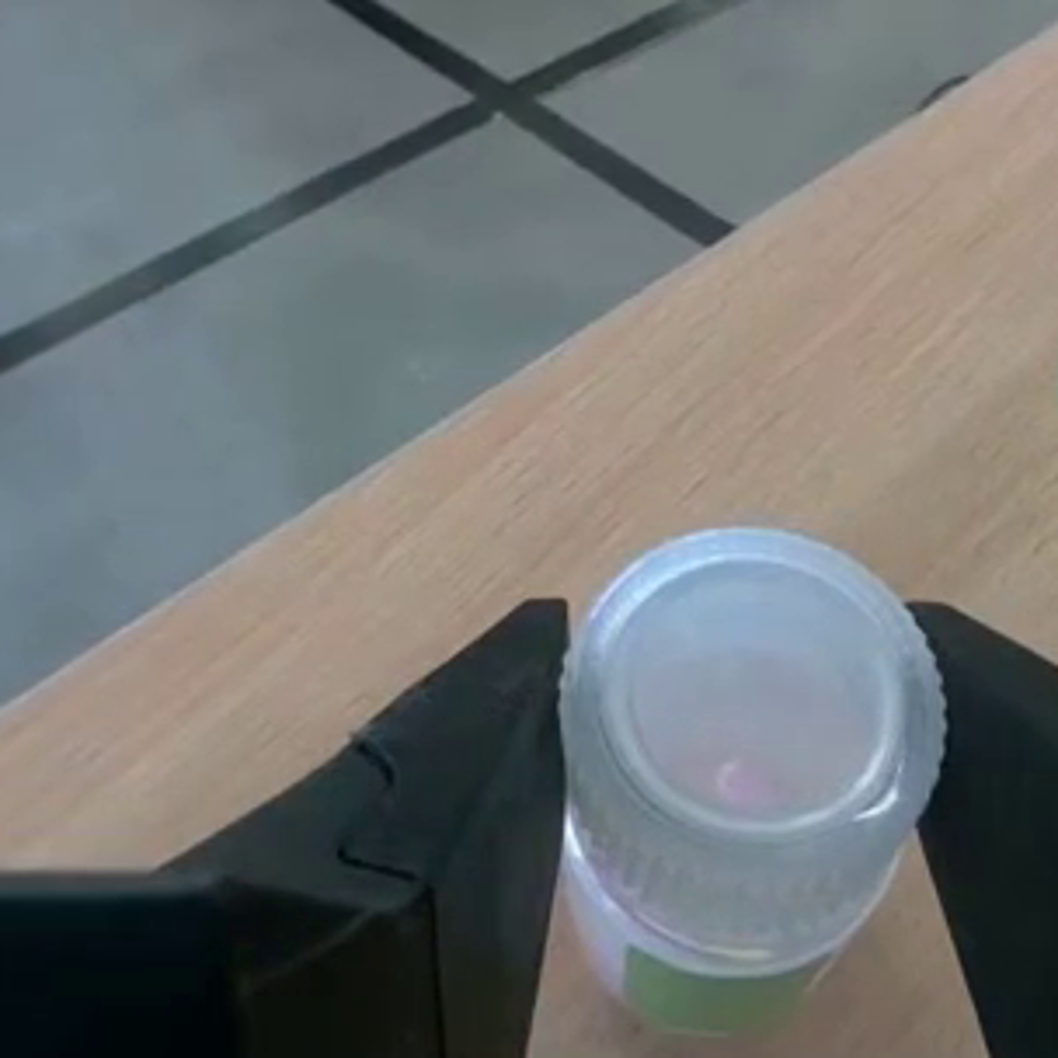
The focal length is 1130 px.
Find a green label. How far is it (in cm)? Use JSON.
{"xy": [687, 1004], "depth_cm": 11.9}
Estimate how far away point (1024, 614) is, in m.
0.162
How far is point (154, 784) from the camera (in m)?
0.146
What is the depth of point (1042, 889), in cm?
7.5
